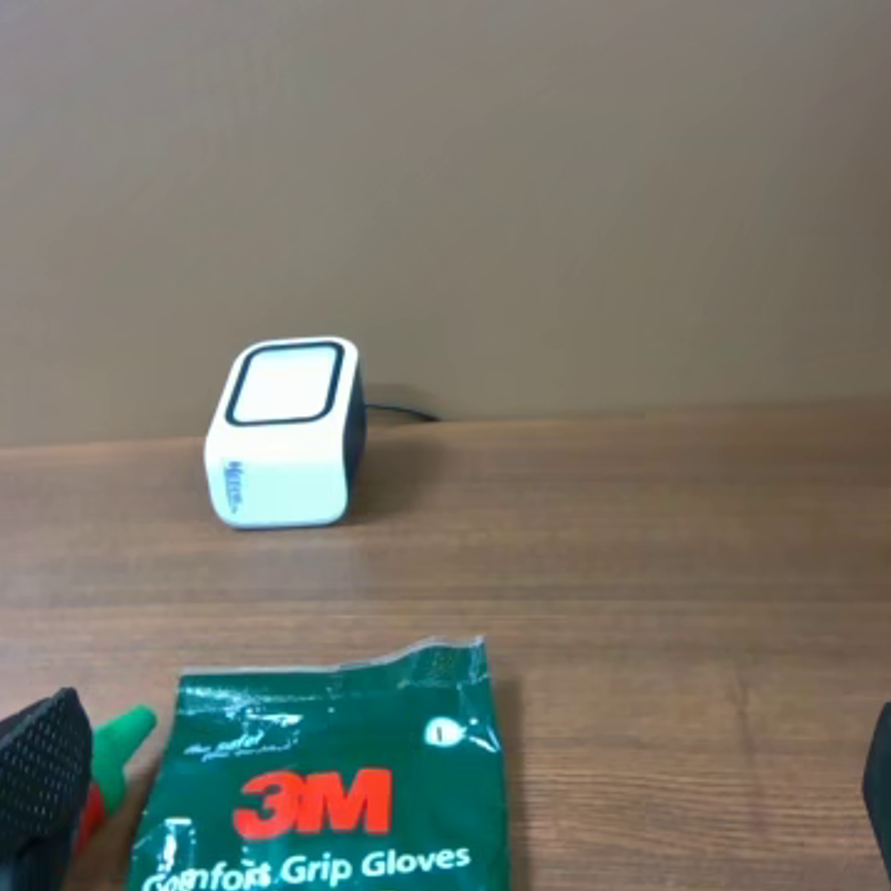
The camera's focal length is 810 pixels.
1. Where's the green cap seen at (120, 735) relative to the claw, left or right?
left
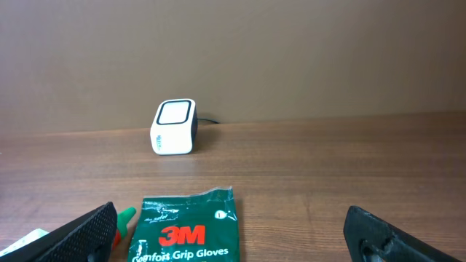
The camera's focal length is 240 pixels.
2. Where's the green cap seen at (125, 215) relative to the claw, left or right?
left
